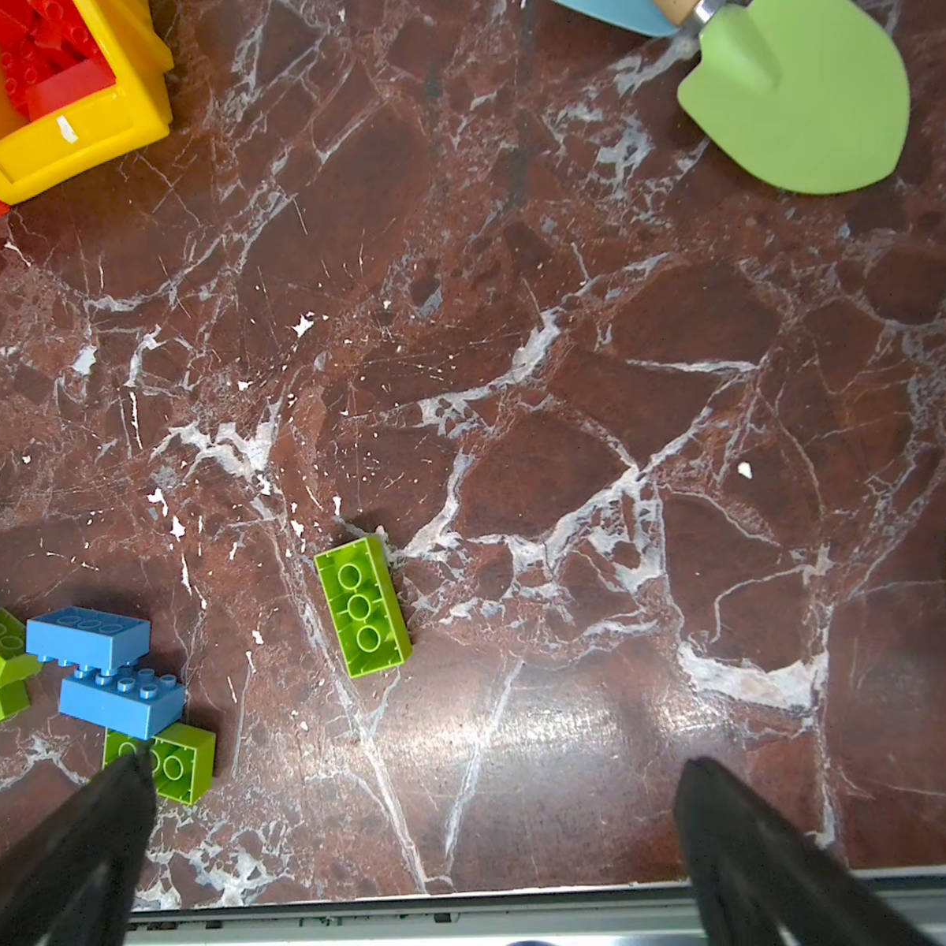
- The blue lego at x=124, y=701 is not as close as the green trowel to which side edge of the photo, right or left?
A) right
B) left
- A
- Putting the green trowel and the green brick at x=350, y=569 in a lunchbox without changing their sideways order in the image, on which side does the green trowel end up: left or right?
A) left
B) right
- B
- Pick false or true: in the wrist camera view, the gripper is to the right of the blue lego at x=124, y=701.
A) false
B) true
- B
- Would nudging the green brick at x=350, y=569 rightward in the camera's view give it more room from the studded blue brick at x=76, y=635?
A) no
B) yes
- B
- Would cropping away the right half of this picture keep the studded blue brick at x=76, y=635 in view?
A) no
B) yes
- B
- Were the photo printed and hung upside down on a wall, which of the green trowel or the blue lego at x=124, y=701 would be seen nearer the floor?
A) the green trowel
B) the blue lego
- A
